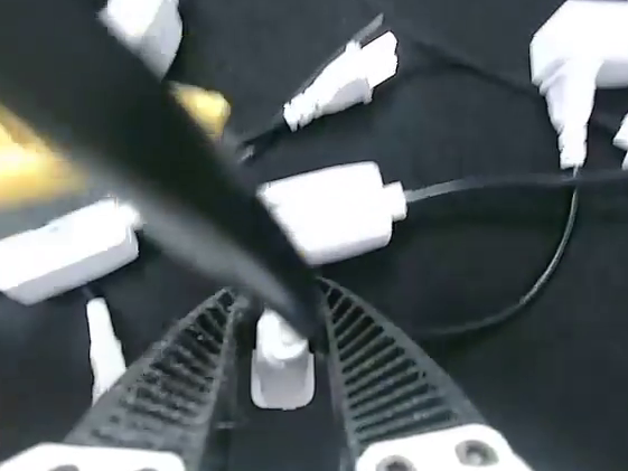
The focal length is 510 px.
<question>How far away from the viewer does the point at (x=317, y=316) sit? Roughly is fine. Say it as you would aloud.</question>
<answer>Five inches.</answer>
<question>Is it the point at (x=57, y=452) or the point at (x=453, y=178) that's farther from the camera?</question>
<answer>The point at (x=453, y=178).</answer>
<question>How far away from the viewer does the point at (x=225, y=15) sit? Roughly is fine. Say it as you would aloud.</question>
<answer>Nine inches.</answer>
